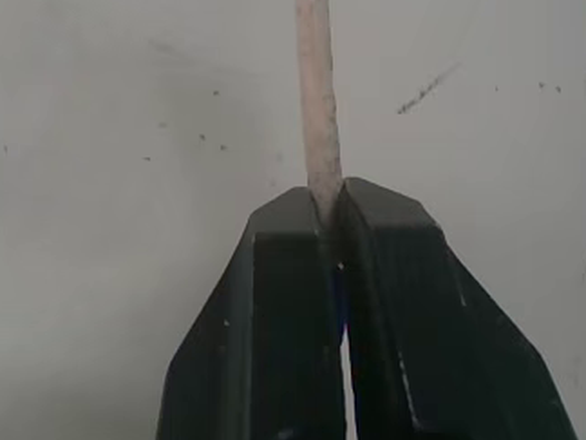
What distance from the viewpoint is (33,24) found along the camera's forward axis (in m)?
0.138

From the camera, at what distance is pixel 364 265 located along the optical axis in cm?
7.6

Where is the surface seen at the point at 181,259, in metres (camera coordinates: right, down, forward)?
(-0.020, 0.007, 0.130)

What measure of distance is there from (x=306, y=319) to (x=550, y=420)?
23 mm

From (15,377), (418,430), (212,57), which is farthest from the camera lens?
(212,57)

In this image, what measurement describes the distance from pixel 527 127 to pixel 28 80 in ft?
0.349

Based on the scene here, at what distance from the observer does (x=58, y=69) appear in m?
0.136

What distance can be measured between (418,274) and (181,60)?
0.087 m

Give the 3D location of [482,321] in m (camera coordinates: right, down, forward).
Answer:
(0.018, 0.009, 0.070)

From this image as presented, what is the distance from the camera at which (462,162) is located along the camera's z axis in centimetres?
15.1

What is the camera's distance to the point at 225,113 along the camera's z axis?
0.463ft

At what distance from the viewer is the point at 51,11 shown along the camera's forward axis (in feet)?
0.459

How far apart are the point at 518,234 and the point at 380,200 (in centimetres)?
7.2

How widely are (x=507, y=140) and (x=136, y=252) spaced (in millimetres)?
83

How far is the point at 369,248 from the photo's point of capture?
0.252 ft

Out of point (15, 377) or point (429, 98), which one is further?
point (429, 98)

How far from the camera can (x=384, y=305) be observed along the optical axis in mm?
70

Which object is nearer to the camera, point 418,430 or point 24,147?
point 418,430

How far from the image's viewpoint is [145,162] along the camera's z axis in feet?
0.441

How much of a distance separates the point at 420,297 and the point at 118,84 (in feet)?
0.293

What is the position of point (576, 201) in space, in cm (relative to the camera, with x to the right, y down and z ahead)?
(6.1, -0.4, 15.5)

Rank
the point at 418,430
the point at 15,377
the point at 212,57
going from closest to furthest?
the point at 418,430, the point at 15,377, the point at 212,57
